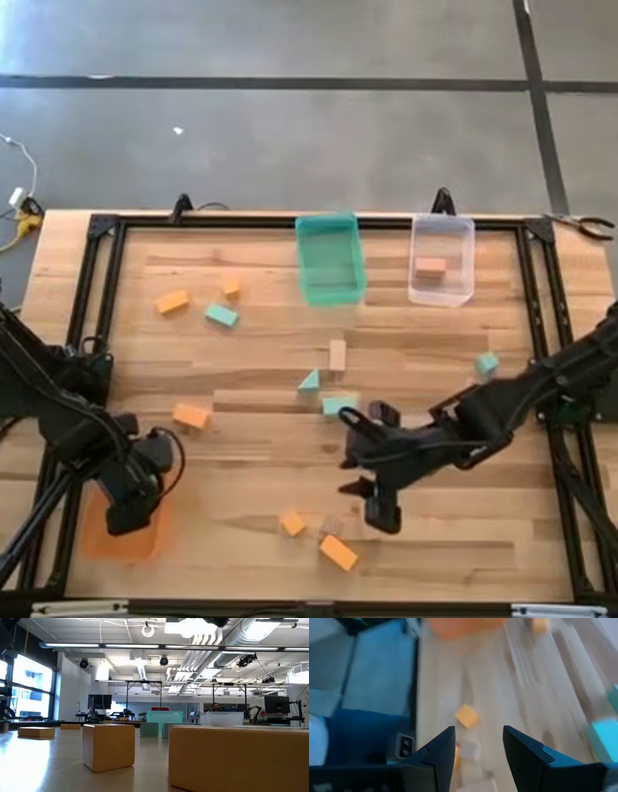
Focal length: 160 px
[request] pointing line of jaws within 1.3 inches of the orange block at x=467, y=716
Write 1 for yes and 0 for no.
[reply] 0
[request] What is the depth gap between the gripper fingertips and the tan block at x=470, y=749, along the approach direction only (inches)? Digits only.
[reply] 4.8
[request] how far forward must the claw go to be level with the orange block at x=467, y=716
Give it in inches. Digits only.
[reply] 6.5
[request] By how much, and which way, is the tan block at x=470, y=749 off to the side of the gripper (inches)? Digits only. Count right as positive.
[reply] -0.2
